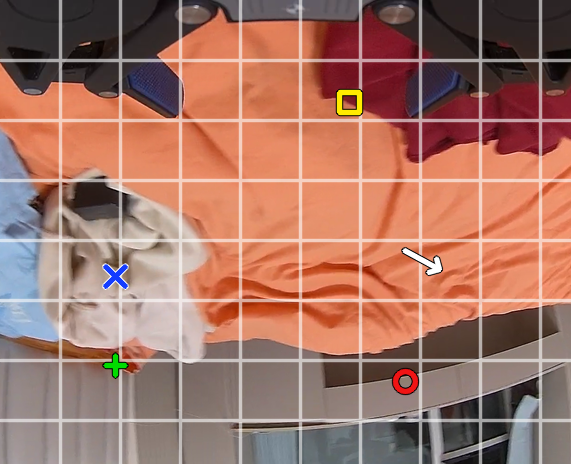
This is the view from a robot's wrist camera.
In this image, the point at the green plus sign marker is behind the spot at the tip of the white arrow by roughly 38.2 cm.
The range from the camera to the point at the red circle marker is 154.3 cm.
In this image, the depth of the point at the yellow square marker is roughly 26.1 cm.
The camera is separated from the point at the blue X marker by 45.1 cm.
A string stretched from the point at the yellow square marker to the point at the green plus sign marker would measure 125.3 cm.
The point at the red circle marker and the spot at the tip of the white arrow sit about 107.3 cm from each other.
